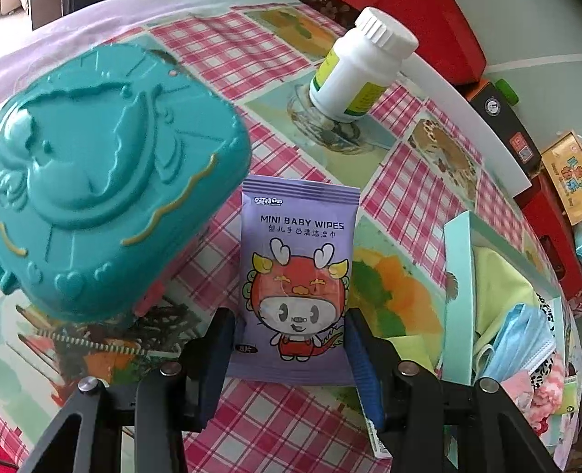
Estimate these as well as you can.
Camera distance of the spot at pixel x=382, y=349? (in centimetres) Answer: Its depth is about 8.9 cm.
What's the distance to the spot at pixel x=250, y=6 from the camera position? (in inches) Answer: Approximately 11.0 in.
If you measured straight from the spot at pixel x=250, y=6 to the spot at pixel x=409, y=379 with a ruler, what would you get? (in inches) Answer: My estimate is 16.2 in.
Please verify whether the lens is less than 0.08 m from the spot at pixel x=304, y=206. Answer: Nope
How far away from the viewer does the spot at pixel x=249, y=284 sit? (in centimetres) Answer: It's 12.2 cm away.
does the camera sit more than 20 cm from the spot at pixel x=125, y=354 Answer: Nope
